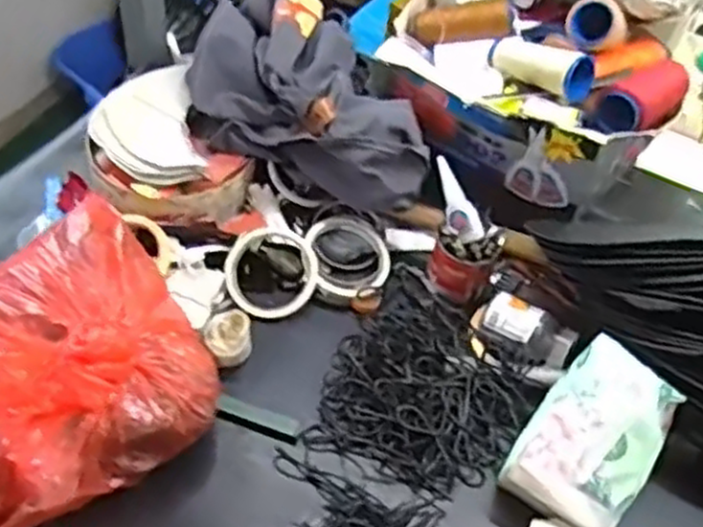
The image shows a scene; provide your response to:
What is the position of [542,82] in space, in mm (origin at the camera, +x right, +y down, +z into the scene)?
(181, -172, 737)

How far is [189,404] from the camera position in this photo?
62.0 centimetres

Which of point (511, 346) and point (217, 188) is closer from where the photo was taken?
point (511, 346)

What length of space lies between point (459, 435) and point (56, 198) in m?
0.498

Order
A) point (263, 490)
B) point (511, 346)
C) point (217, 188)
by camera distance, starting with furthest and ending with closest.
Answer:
1. point (217, 188)
2. point (511, 346)
3. point (263, 490)

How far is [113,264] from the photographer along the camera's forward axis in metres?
0.669

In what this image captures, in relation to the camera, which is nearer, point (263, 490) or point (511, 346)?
point (263, 490)

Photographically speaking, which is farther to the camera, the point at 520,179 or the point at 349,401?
the point at 520,179

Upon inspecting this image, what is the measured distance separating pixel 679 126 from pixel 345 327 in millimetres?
448

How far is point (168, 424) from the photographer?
604 mm

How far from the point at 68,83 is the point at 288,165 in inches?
55.33

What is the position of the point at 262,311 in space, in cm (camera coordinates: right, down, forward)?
(-8.8, 4.8, 76.7)

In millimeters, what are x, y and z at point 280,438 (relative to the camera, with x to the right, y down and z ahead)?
(-64, 156, 691)

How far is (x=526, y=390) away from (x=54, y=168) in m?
0.598

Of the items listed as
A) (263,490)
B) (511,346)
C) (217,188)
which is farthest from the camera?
(217,188)

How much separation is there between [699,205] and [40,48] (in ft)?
5.360

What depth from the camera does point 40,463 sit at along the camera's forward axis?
0.559 m

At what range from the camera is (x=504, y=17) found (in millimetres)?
802

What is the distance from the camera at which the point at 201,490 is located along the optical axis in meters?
0.636

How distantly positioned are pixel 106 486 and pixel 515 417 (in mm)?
357

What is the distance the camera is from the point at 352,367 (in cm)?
71.5

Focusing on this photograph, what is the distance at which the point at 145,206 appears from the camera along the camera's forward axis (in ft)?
2.629

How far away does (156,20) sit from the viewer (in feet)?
3.176
